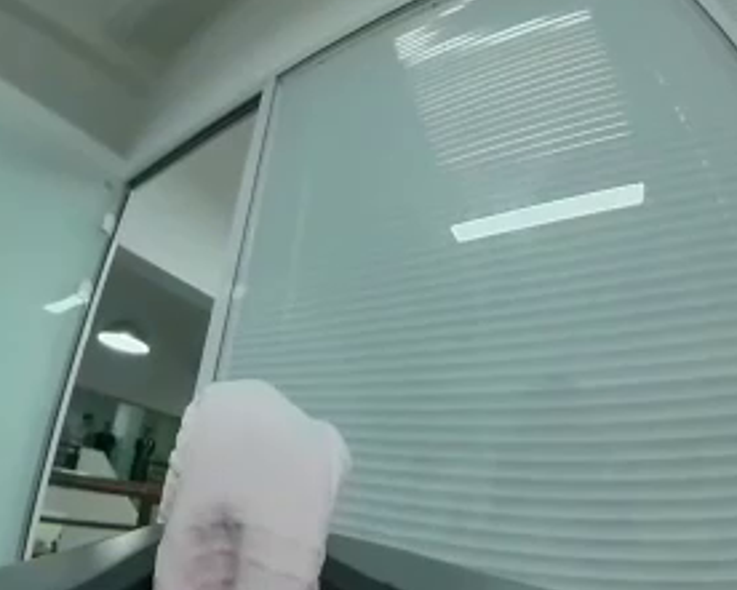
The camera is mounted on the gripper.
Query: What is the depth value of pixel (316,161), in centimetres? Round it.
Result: 98
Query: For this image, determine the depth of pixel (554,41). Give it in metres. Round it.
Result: 0.77
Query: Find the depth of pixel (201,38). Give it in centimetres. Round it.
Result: 204
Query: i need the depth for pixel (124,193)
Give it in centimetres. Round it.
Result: 167
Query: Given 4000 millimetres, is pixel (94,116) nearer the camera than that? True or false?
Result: True.
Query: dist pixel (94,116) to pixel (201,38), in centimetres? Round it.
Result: 80
